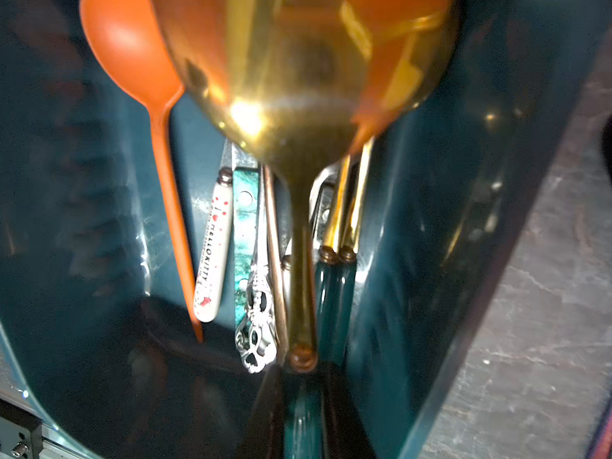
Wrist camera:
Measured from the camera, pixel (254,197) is 12.4 centimeters away.
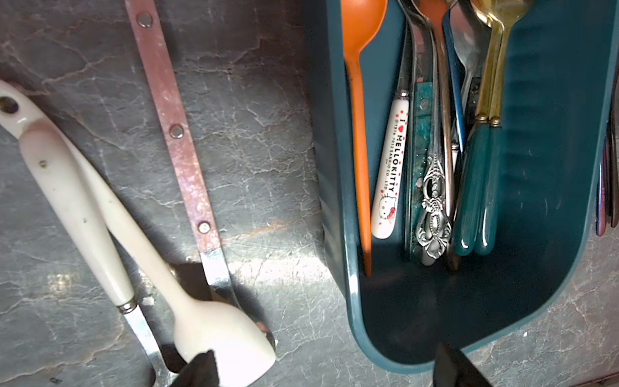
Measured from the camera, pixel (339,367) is 24.4 centimeters away.
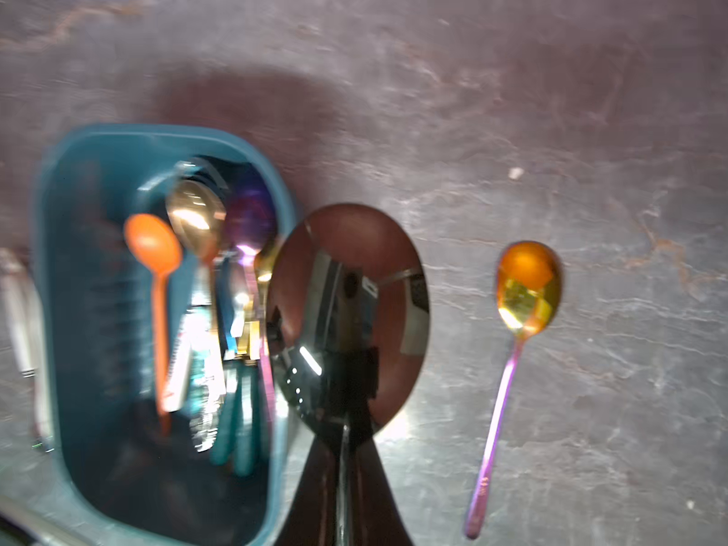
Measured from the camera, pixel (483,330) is 21.8 centimeters away.
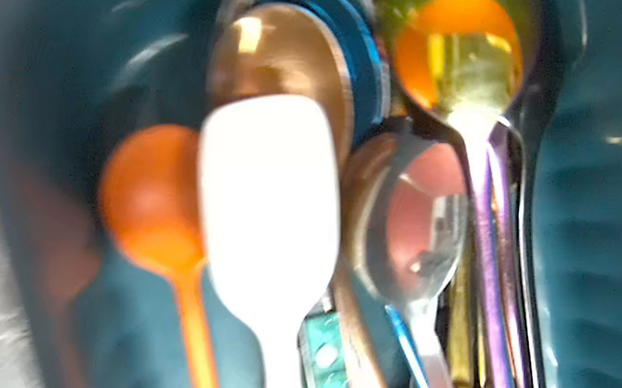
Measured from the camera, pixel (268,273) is 16.1 centimeters away.
